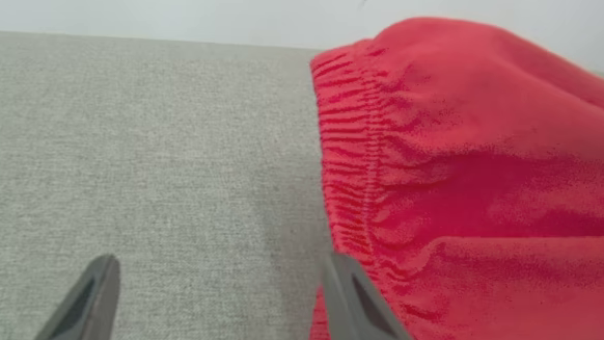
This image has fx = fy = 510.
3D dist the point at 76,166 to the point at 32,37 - 179 mm
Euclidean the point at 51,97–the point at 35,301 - 149 mm
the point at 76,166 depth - 217 mm
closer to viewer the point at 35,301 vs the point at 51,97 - the point at 35,301
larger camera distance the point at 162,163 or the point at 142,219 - the point at 162,163
